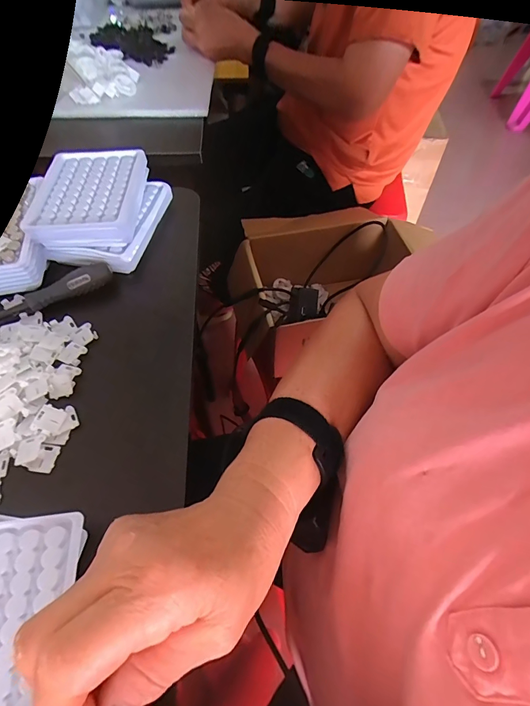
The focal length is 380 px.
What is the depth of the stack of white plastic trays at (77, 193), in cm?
39.8
